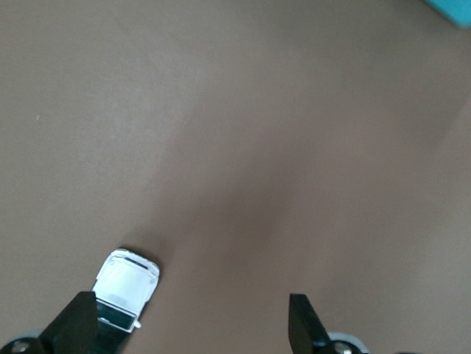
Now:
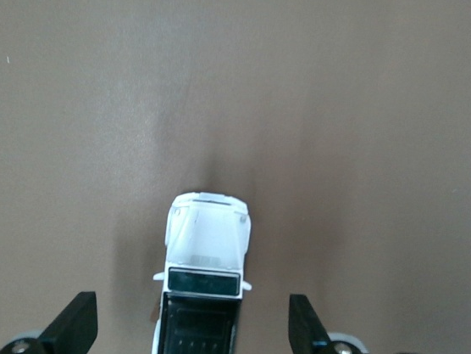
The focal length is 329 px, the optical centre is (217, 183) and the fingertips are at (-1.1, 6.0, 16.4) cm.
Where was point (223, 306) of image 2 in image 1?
[116, 334]
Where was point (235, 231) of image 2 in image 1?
[144, 287]
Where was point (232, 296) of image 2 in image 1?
[124, 329]
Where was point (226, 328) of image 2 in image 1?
[112, 347]
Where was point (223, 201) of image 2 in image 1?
[144, 264]
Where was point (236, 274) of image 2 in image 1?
[134, 315]
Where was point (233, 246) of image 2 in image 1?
[138, 296]
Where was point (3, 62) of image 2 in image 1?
[34, 118]
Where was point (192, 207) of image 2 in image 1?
[122, 263]
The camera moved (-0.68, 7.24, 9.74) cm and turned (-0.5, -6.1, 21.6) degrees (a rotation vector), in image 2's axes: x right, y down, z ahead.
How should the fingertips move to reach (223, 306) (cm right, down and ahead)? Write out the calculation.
Match in image 1: (116, 334)
Lens distortion: small
Corrected for the turn = (116, 334) rotated by (0.5, 6.1, -21.6) degrees = (213, 348)
Disparity in y = 348 - 306 = 42 px
Pixels from centre = 348 - 183 = 165 px
Depth = (focal length * move down - pixels from centre * move ahead) / disparity = (329 * 7.24 - 165 * 9.74) / 42 = (2381.96 - 1607.1) / 42 = 774.86 / 42 = 18.4 cm
Right of the camera = (x - centre x) * depth / focal length = (223 - 217) * 18.4 / 329 = 0.3 cm
Down from the camera = (y - centre y) * depth / focal length = (306 - 183) * 18.4 / 329 = 6.9 cm
Offset = (right, down, depth) - fingertips = (0.3, 6.9, 18.4) - (-1.1, 6.0, 16.4) = (1.4, 0.9, 2.0) cm
Is that point where the fingertips would close? no
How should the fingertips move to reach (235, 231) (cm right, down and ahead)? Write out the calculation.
Match in image 1: (144, 287)
Lens distortion: small
Corrected for the turn = (144, 287) rotated by (0.5, 6.1, -21.6) degrees = (221, 296)
Disparity in y = 296 - 231 = 65 px
Pixels from centre = 296 - 183 = 113 px
Depth = (focal length * move down - pixels from centre * move ahead) / disparity = (329 * 7.24 - 113 * 9.74) / 65 = (2381.96 - 1100.62) / 65 = 1281.34 / 65 = 19.7 cm
Right of the camera = (x - centre x) * depth / focal length = (235 - 217) * 19.7 / 329 = 1.1 cm
Down from the camera = (y - centre y) * depth / focal length = (231 - 183) * 19.7 / 329 = 2.9 cm
Offset = (right, down, depth) - fingertips = (1.1, 2.9, 19.7) - (-1.1, 6.0, 16.4) = (2.2, -3.1, 3.3) cm
Is that point where the fingertips would close? no
